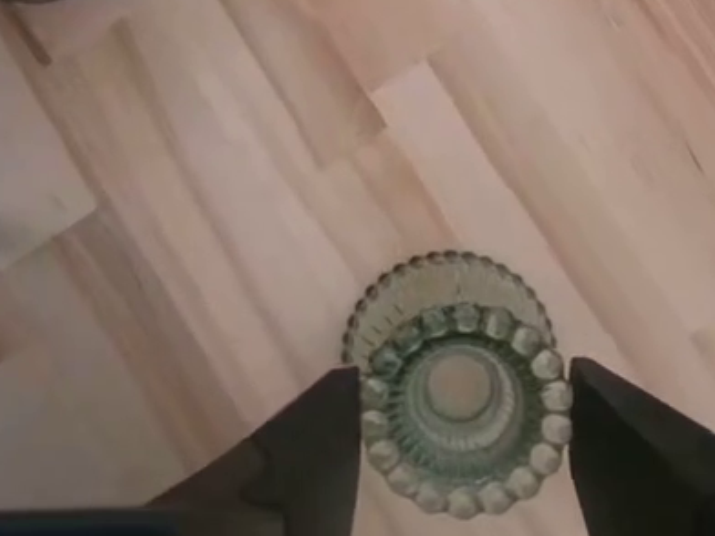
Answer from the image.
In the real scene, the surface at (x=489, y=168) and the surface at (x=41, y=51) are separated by 16 cm, point to point.
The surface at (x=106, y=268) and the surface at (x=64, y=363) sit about 4 cm from each other.
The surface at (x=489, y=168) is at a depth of 19 cm.
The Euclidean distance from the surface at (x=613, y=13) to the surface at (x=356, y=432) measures 17 cm.
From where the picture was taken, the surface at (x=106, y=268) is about 21 cm away.
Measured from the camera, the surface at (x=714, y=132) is 18 cm away.
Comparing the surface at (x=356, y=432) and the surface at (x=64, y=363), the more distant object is the surface at (x=64, y=363).
